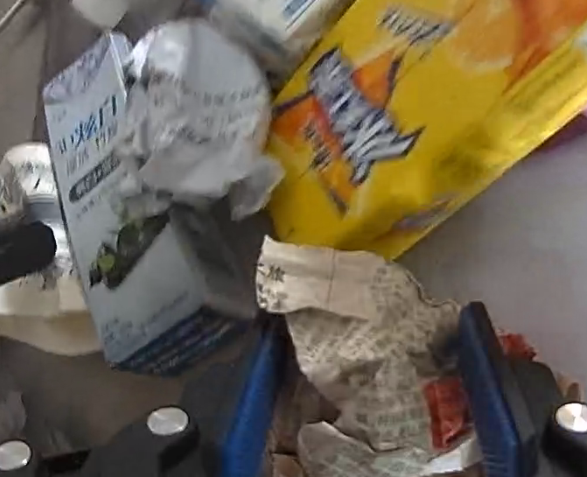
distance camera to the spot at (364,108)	14 cm
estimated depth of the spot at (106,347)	18 cm
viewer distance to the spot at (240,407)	9 cm
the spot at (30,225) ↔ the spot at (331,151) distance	12 cm
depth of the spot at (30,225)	19 cm
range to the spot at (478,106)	11 cm
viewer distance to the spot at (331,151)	15 cm
